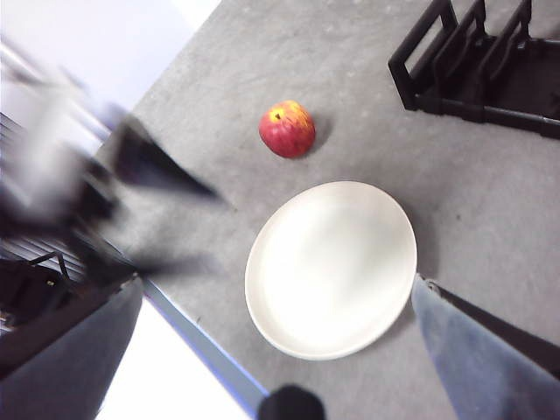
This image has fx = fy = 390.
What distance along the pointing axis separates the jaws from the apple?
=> 40.4 cm
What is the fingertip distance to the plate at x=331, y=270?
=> 31.5 cm
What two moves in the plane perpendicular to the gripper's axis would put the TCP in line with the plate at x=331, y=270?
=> right: 5.0 cm, down: 15.3 cm
